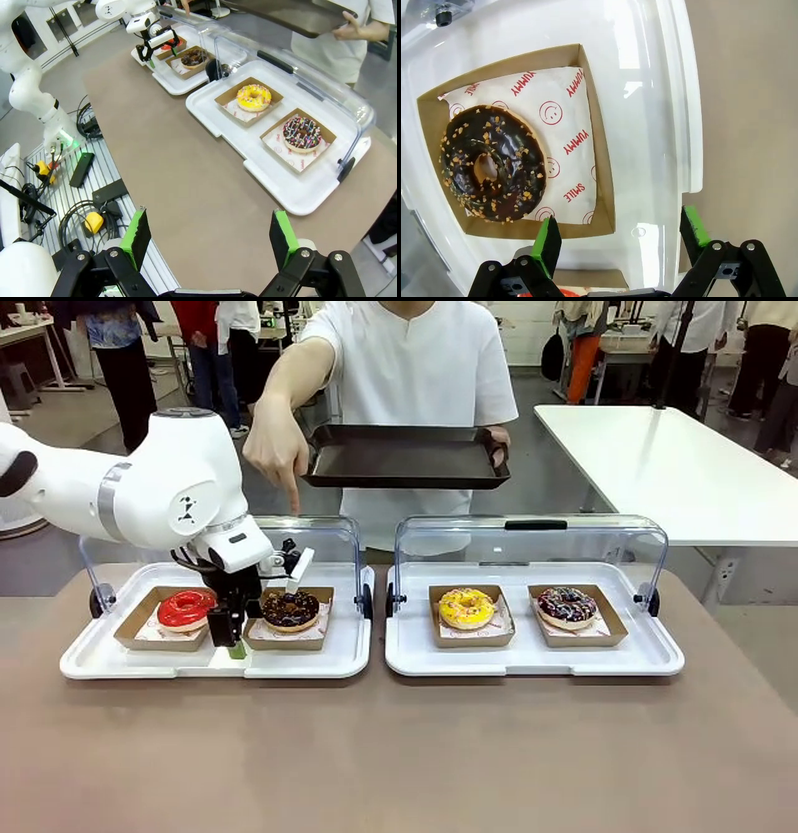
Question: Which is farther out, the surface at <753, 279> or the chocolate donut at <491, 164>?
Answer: the chocolate donut at <491, 164>

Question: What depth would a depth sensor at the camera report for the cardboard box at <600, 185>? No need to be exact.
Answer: ~7 inches

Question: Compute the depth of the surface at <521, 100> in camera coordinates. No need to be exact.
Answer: ~6 inches

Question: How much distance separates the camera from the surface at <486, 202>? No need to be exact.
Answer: ~6 inches

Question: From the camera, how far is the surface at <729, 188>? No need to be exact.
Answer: ~7 inches

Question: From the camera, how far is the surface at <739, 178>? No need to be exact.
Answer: ~7 inches

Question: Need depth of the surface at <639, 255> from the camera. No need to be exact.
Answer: ~8 inches

